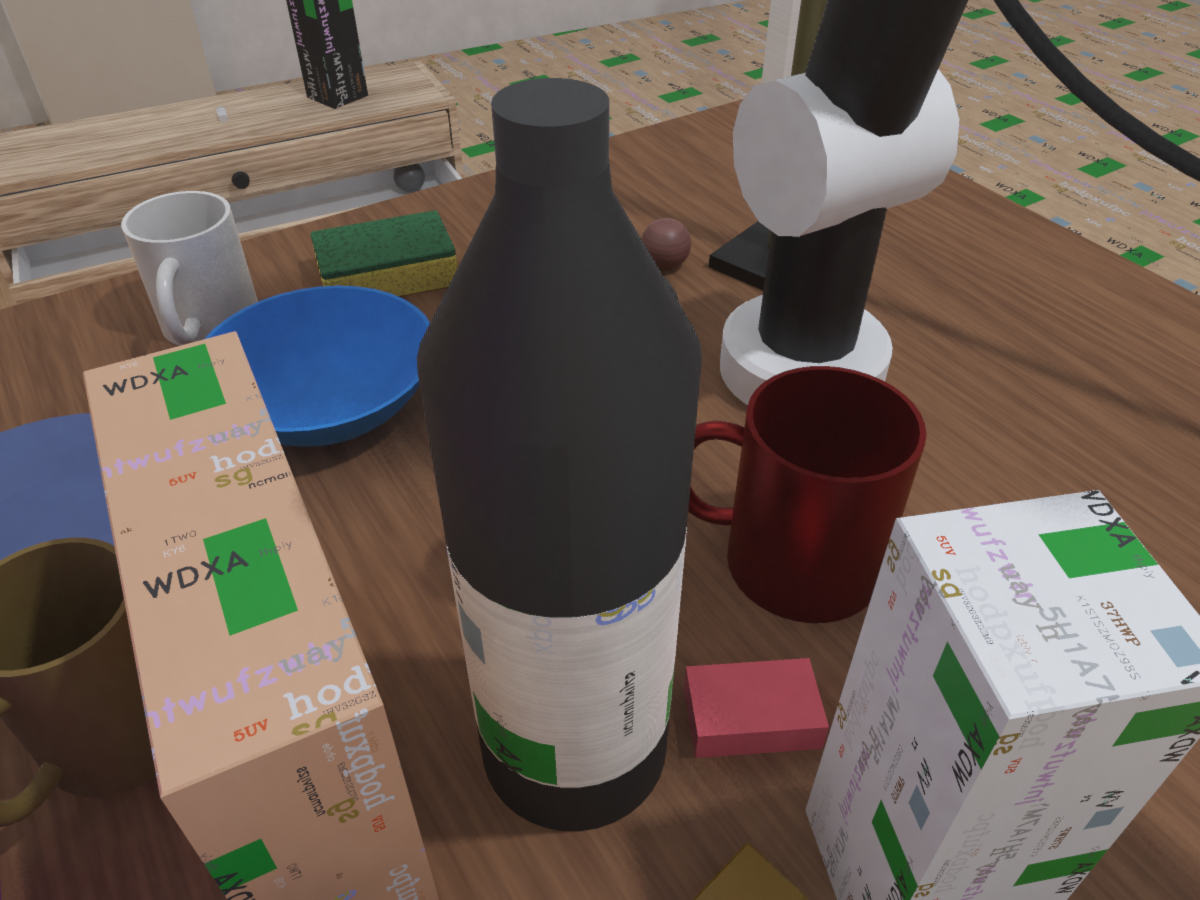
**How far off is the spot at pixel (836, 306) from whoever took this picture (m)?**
Approx. 0.581 m

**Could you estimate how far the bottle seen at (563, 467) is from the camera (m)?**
Approx. 0.266 m

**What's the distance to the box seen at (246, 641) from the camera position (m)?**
Approx. 0.287 m

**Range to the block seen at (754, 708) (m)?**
Approx. 0.443 m

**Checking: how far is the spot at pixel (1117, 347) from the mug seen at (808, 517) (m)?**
Approx. 0.372 m

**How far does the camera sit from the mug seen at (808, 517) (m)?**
Approx. 0.450 m

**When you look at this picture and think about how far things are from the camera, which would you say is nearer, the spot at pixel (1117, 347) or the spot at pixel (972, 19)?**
The spot at pixel (1117, 347)

